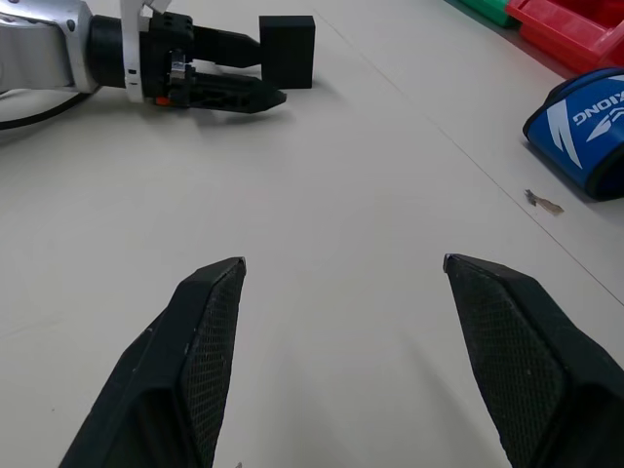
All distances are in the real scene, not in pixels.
Compute the norm of the vector from pixel 488,331 to pixel 232,77. Answer in a sentence.
Answer: My estimate is 0.260 meters.
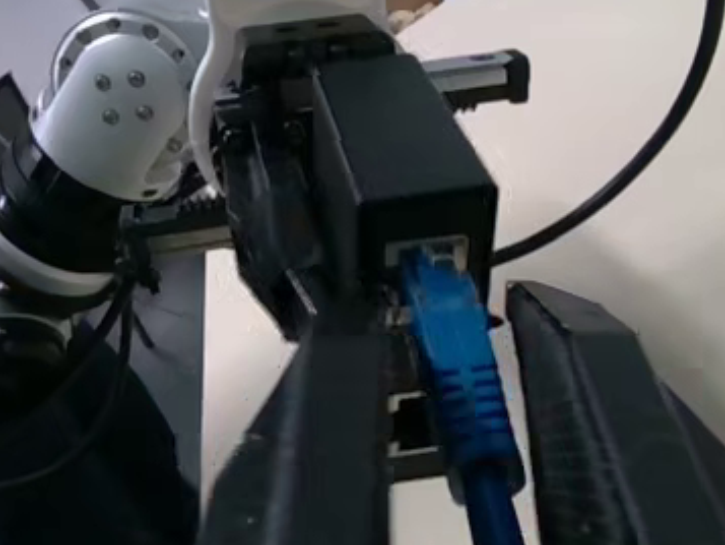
Compute the norm of the vector from pixel 687,301 to pixel 549,424. Answer in a sentence.
Answer: My estimate is 0.225 meters.
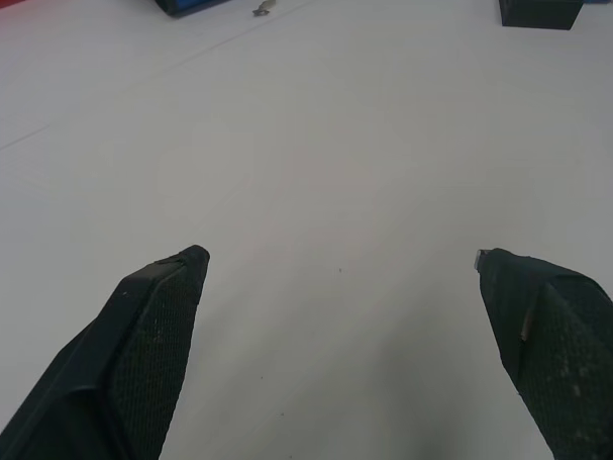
Compute the norm of the vector from pixel 582,319 to pixel 548,395. Answer in a sentence.
Answer: My estimate is 0.015 meters.
